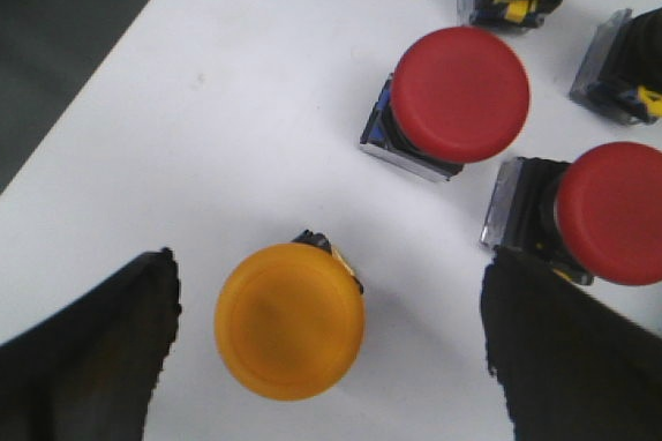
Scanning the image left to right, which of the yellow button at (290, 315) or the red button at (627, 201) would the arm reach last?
The red button.
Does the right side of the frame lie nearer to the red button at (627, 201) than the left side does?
Yes.
